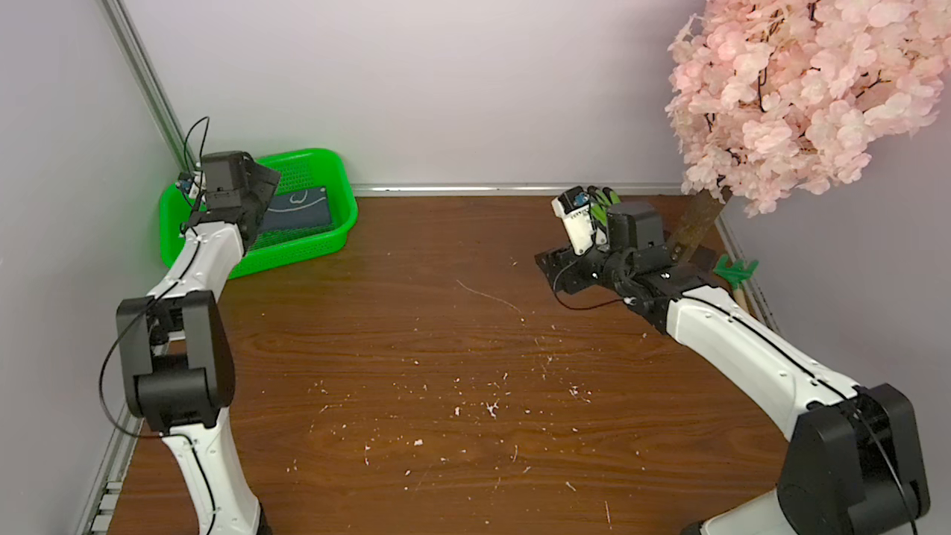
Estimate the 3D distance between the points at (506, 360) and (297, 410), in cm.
37.4
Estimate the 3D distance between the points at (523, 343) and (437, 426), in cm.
22.1
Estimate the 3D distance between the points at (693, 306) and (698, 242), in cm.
49.7
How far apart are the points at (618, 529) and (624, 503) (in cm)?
4.0
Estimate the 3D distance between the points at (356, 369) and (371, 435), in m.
0.122
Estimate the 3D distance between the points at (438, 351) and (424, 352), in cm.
2.8
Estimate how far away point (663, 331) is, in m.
0.624
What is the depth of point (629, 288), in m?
0.646
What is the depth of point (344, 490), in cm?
83.2
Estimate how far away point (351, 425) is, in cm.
89.3
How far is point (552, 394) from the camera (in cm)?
92.8
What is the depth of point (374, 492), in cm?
83.0
